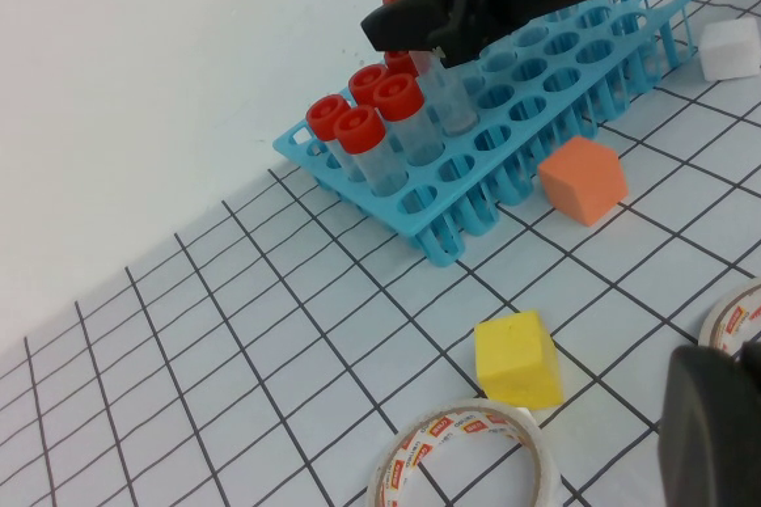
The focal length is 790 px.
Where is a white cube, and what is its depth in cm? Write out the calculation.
Location: (728, 49)
Edge pixels: (724, 20), (736, 79)
Size in the image = sqrt((736 - 724)^2 + (79 - 20)^2) = 60 px
Physical size: about 4.2 cm
Distance = focal length * physical size / size in the image = 790 * 4.2 / 60 = 55.3 cm
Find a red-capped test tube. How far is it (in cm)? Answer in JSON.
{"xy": [455, 100], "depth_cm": 52.2}
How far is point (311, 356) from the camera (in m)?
0.51
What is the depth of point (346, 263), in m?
0.56
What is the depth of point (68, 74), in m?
0.60
